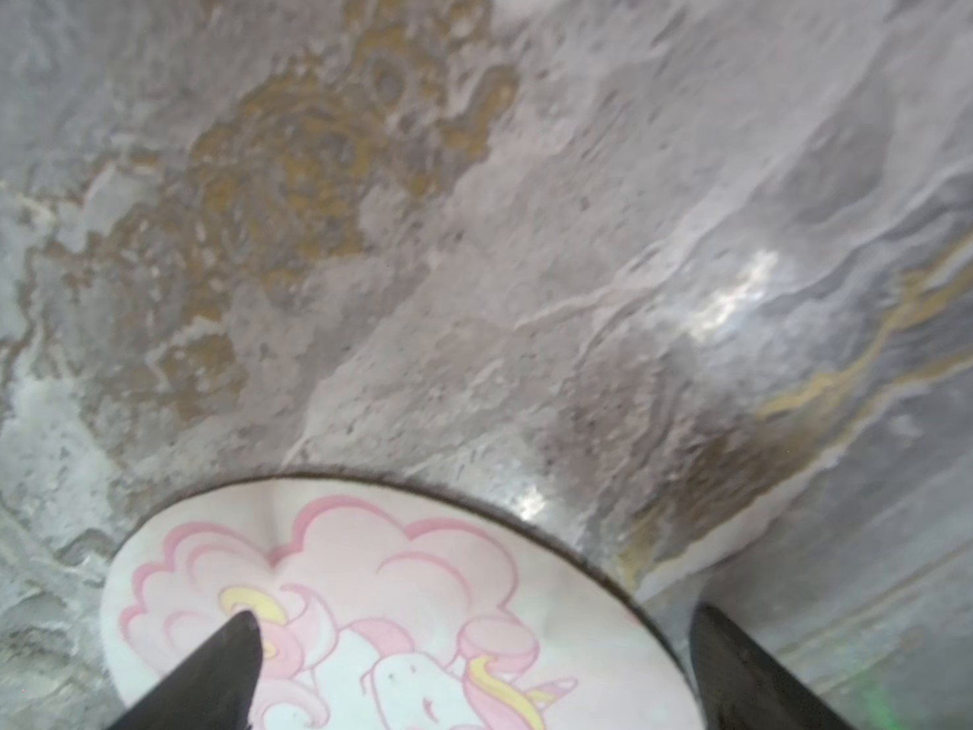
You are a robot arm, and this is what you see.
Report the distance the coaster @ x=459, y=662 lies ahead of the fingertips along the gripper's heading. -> 0.7 centimetres.
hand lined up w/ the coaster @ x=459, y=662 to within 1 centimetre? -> No.
